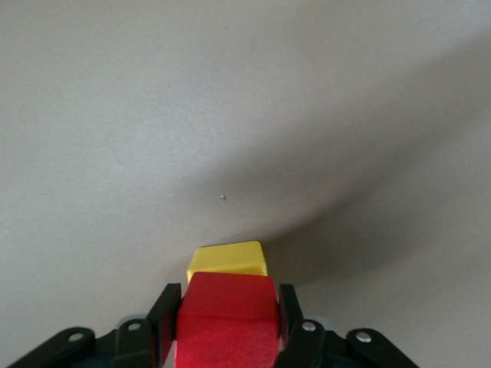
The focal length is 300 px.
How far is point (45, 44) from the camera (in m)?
0.213
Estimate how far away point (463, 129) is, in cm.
23.2
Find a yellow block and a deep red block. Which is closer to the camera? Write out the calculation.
Yellow block: at (227, 259), depth ≈ 20.1 cm
Deep red block: at (229, 318), depth ≈ 13.3 cm
Compare the depths: 13.3 < 20.1
Closer to the camera: deep red block
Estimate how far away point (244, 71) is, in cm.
22.0
